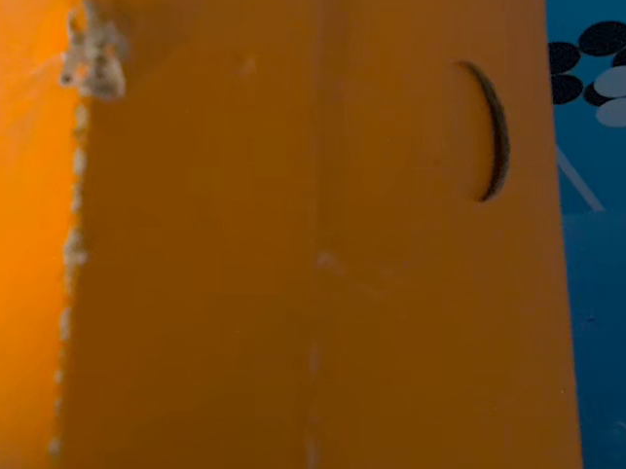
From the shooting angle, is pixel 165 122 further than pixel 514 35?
No

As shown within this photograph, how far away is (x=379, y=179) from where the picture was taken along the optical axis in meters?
0.111

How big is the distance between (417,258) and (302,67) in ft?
0.118

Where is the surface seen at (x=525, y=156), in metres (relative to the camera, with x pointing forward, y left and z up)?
(0.147, -0.038, 0.014)

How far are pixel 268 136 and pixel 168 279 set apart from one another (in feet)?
0.081

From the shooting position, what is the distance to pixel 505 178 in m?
0.140

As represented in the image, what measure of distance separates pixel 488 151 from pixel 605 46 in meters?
0.252

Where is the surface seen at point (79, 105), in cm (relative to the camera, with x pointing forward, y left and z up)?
(6.9, 2.6, 1.4)

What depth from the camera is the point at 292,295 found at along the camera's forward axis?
0.089 m

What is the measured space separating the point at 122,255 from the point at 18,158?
22mm

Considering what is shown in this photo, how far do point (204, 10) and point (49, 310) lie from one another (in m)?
0.042

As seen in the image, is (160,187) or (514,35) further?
(514,35)

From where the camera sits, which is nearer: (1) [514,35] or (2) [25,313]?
(2) [25,313]

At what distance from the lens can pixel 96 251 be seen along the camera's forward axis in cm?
6.8

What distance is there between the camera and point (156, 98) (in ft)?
0.252

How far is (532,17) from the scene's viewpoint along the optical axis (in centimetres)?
16.0

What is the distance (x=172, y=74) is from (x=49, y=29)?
1.7 centimetres

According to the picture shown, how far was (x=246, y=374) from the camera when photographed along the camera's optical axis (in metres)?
0.081

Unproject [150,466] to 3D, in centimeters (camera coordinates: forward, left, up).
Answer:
(6.9, 1.7, -2.4)

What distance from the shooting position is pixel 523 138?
0.148 metres

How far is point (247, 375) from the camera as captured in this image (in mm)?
81
